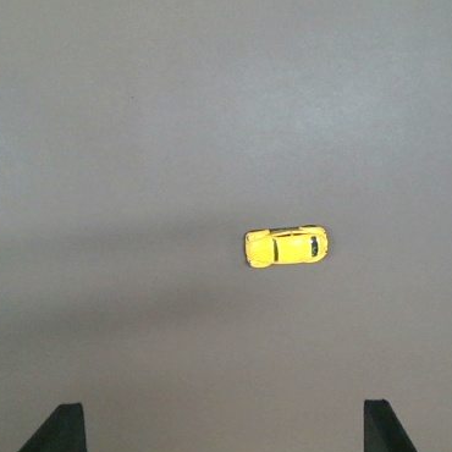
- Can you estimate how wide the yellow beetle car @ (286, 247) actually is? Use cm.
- 4.5 cm
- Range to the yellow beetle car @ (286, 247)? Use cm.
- 60.5 cm
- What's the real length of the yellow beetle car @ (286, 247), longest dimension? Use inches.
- 4.2 in
